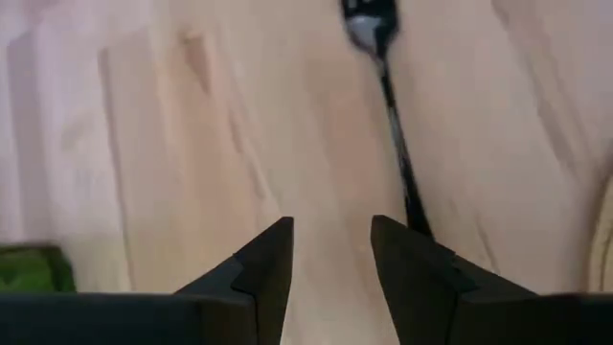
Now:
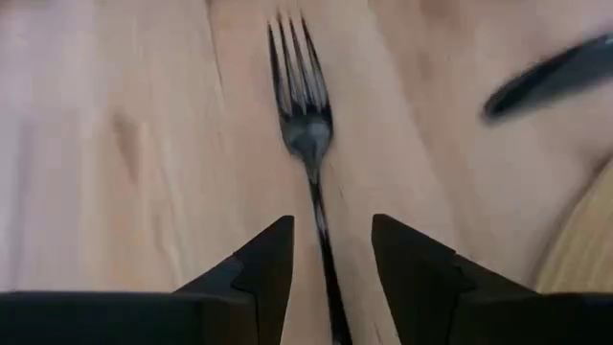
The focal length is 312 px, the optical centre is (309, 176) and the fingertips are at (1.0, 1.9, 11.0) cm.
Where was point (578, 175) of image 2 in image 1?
out of view
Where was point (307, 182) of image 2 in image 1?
[376, 75]
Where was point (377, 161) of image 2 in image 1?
[449, 49]
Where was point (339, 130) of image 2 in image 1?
[405, 12]
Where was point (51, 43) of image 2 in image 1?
out of view
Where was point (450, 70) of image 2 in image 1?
out of view
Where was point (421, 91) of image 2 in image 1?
out of view
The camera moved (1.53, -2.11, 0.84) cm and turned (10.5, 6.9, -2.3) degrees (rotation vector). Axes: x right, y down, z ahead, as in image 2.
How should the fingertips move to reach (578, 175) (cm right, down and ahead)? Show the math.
In image 1: out of view, so can't triangulate
Depth ~ 12.5 cm
Right of the camera ~ 11.0 cm
Down from the camera ~ 0.0 cm
Offset = (right, down, depth) - fingertips = (11.0, 0.0, 12.5) - (1.0, 1.9, 11.0) = (10.0, -1.9, 1.5) cm
Would closing now pinch that exact spot? no
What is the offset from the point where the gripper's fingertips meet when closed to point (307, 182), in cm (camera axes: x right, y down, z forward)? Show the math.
In image 1: (376, 75)
Lens distortion: small
Without the rotation = (376, 75) rotated by (-10.5, -6.9, 2.3) degrees = (338, 138)
Parallax in y = 138 - 182 = -44 px
Pixels from centre = 138 - 176 = -38 px
Depth = (focal length * move down - pixels from centre * move ahead) / parallax = (312 * (-2.11) - (-38) * 0.84) / (-44) = (-658.32 - (-31.92)) / (-44) = -626.4 / (-44) = 14.2 cm
Right of the camera = (x - centre x) * depth / focal length = (307 - 309) * 14.2 / 312 = -0.1 cm
Down from the camera = (y - centre y) * depth / focal length = (182 - 176) * 14.2 / 312 = 0.3 cm
Offset = (right, down, depth) - fingertips = (-0.1, 0.3, 14.2) - (1.0, 1.9, 11.0) = (-1.1, -1.6, 3.2) cm
Would closing now pinch that exact spot? no
